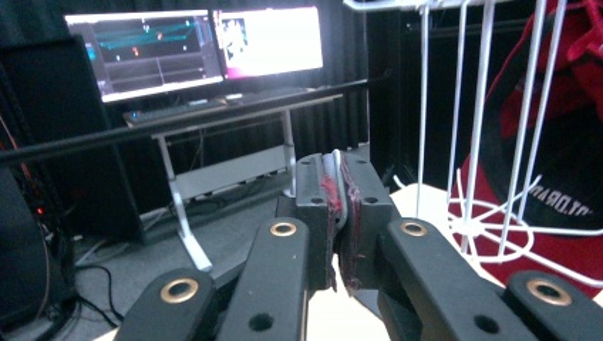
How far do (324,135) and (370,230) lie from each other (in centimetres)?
272.1

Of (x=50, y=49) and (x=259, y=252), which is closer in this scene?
(x=259, y=252)

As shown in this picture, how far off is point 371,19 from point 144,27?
1.067 meters

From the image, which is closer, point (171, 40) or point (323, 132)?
point (171, 40)

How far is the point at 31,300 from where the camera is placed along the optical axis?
1.231 metres

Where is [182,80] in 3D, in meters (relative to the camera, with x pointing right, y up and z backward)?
(-0.593, 0.454, -1.536)

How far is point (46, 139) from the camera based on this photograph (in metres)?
1.514

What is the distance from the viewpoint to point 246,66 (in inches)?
67.12

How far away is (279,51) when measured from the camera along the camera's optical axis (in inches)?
69.54

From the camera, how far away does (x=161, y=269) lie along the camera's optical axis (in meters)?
1.569

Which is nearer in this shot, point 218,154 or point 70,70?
point 70,70

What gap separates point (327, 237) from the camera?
8.3 cm

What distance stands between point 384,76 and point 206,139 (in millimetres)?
1217

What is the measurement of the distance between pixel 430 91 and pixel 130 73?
4.785 ft

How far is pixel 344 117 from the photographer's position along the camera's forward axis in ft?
9.298

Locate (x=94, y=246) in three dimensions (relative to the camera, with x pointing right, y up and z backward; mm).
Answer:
(-1191, -433, -1763)

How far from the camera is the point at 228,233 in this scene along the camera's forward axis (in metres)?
1.822
